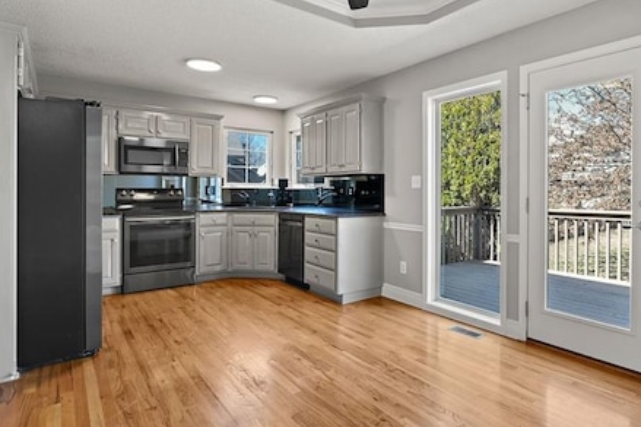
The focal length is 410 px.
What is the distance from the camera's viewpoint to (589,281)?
2.72 meters

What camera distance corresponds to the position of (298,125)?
6204mm

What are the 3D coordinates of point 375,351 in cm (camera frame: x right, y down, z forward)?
(41, 98, 298)

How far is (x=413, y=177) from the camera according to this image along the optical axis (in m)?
4.06

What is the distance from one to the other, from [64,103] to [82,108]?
11 cm

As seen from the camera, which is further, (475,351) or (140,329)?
(140,329)

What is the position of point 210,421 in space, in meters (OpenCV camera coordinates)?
(-0.52, 1.02, 2.18)

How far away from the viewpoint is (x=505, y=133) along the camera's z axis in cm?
313

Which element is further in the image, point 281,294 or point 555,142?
point 281,294

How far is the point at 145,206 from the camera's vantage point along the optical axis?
5339 millimetres

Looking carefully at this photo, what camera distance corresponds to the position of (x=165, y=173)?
5309 millimetres

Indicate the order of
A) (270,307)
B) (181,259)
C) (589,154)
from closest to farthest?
1. (589,154)
2. (270,307)
3. (181,259)

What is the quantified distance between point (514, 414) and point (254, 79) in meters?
4.13

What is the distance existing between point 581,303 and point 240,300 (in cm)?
318

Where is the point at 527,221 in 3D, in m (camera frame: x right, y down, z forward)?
(1.58, 0.06, 2.98)

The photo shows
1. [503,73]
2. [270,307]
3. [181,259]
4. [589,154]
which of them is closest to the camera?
[589,154]

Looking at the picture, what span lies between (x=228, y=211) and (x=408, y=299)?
2603mm

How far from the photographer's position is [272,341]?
3.26m

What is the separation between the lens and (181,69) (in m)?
4.50

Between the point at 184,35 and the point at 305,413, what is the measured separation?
299 cm

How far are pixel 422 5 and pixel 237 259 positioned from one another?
3817mm

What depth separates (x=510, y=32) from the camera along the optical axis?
10.0 ft

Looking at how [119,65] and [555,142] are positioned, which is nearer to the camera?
[555,142]
